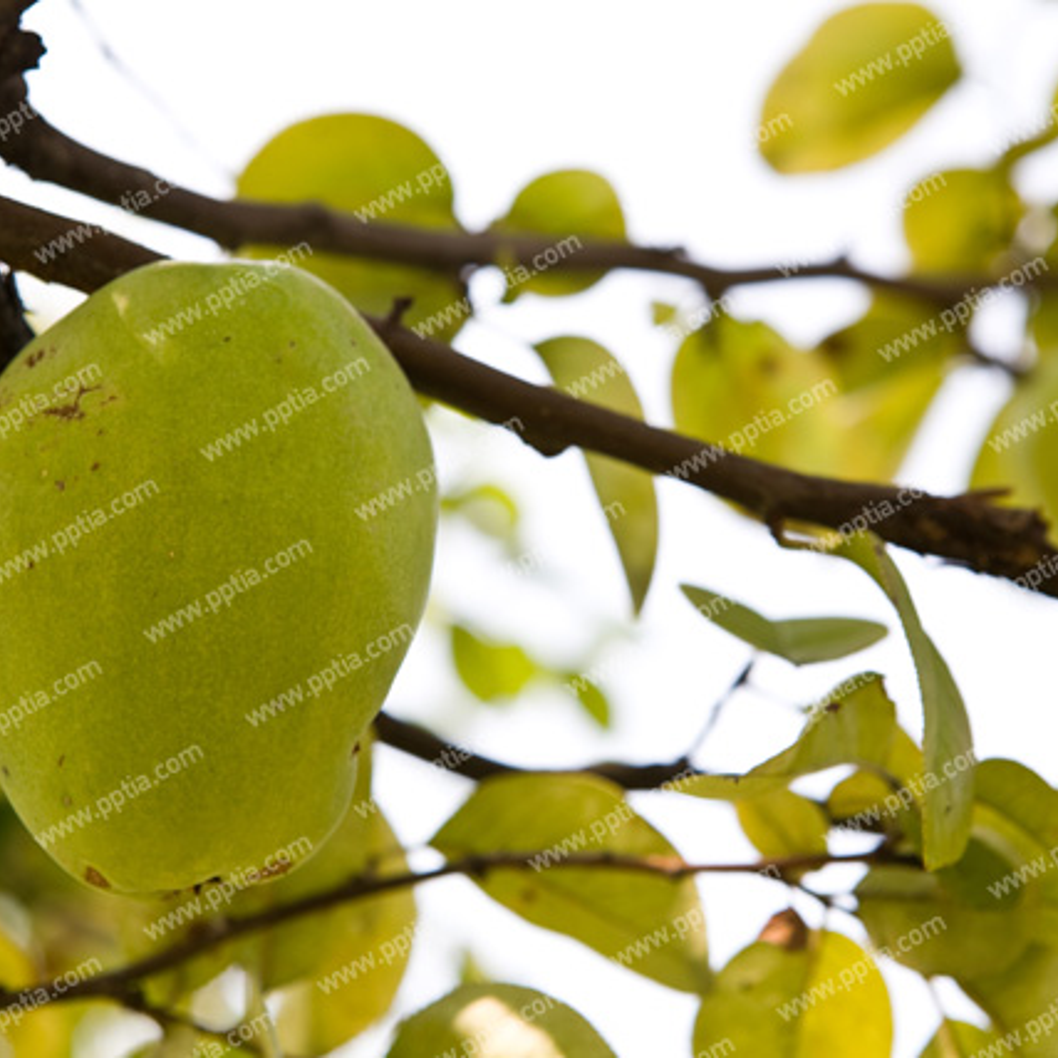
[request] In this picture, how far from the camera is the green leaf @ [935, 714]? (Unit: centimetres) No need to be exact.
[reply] 40cm
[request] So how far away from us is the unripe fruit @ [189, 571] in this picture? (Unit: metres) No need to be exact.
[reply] 0.38m
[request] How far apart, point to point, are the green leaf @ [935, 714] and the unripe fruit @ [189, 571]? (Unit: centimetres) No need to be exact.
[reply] 13cm
